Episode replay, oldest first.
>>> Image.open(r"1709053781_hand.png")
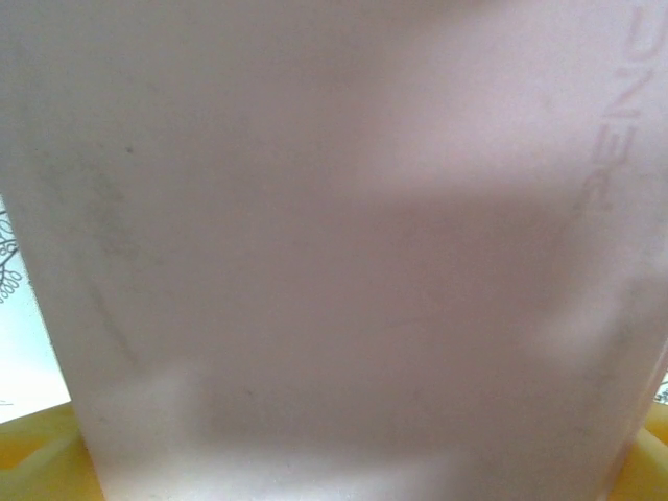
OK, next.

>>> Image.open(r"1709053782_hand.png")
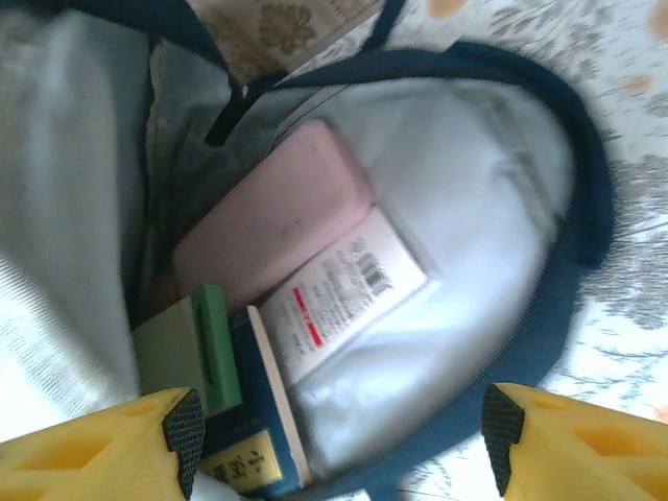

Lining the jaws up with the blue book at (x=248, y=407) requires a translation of 61 mm to the left and 144 mm down.
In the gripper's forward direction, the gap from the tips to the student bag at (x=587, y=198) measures 180 mm.
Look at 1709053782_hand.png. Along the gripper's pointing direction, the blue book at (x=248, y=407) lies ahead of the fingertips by 137 mm.
